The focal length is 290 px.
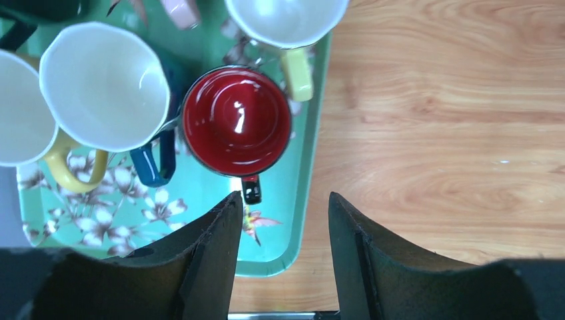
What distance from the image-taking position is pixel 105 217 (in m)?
0.330

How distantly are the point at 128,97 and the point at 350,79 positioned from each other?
22.0 centimetres

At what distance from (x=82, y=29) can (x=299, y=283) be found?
340 millimetres

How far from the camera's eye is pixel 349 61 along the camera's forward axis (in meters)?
0.306

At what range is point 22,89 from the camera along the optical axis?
0.241m

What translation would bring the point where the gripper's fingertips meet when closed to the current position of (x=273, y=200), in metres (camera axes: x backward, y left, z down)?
(-0.188, 0.015, 0.027)

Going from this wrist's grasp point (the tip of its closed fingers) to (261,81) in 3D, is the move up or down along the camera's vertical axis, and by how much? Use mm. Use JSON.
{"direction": "up", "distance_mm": 79}

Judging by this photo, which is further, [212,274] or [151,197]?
[151,197]

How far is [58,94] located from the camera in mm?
190

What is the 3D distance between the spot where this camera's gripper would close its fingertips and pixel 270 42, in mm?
104

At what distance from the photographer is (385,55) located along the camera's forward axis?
30.7cm

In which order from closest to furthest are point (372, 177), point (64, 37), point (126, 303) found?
point (126, 303) → point (64, 37) → point (372, 177)

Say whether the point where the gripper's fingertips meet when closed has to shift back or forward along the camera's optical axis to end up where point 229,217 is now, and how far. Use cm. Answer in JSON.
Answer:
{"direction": "back", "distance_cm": 3.8}

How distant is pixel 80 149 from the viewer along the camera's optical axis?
0.308 meters

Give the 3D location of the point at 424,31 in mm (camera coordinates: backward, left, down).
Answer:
(-303, -145, -140)

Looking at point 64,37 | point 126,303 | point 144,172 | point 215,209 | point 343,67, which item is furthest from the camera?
point 343,67

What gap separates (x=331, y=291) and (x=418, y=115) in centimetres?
24.6

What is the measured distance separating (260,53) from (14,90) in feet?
0.693

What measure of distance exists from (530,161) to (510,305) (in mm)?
414

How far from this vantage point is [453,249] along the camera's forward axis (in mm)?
372

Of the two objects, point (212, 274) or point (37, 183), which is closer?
point (212, 274)

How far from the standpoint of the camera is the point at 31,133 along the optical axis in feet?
0.780

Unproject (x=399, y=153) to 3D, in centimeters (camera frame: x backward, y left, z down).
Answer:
(-33.5, -13.0, -1.1)

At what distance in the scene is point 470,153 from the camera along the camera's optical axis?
0.341 meters

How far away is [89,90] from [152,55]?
6.5 centimetres

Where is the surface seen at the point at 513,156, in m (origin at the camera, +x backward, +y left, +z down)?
(-0.344, -0.273, -0.008)

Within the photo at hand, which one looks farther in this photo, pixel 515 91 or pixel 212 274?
pixel 515 91
